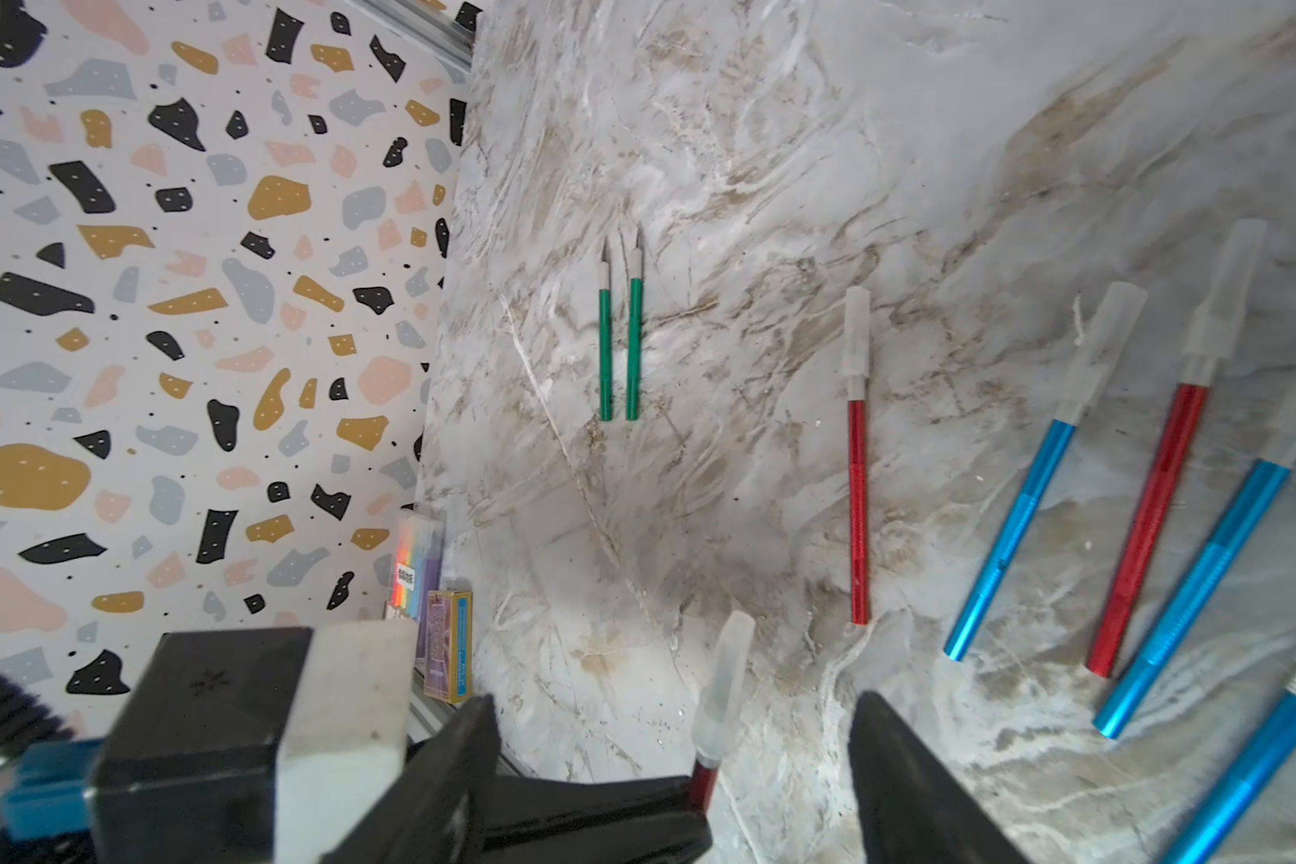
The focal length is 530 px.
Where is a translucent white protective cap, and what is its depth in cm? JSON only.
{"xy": [1214, 330], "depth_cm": 16.2}
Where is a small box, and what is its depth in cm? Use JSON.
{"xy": [447, 610], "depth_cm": 49.4}
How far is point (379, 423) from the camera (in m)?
0.651
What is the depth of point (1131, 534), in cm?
17.5
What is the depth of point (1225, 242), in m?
0.172
